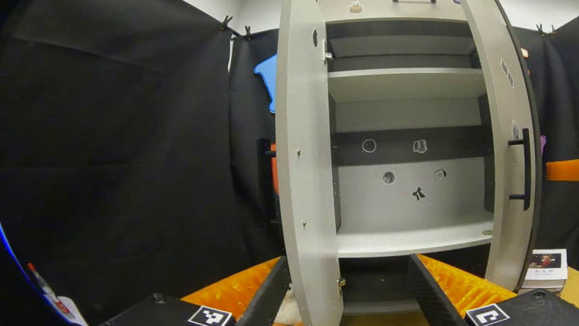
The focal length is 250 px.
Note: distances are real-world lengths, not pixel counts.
The Euclidean distance from pixel (300, 238) to pixel (407, 35) measures 24 inches.
Seen from the camera, pixel (300, 238) lies at a depth of 11 inches.
The camera sees pixel (407, 35) at a depth of 20 inches.
Measured from the camera, pixel (197, 42) is 37 inches away.
The range from the camera to pixel (317, 12) is 16 inches.
Pixel (158, 216) lies at roughly 31 inches from the camera.
Between pixel (298, 207) and pixel (200, 61), the more distant from the lens is pixel (200, 61).
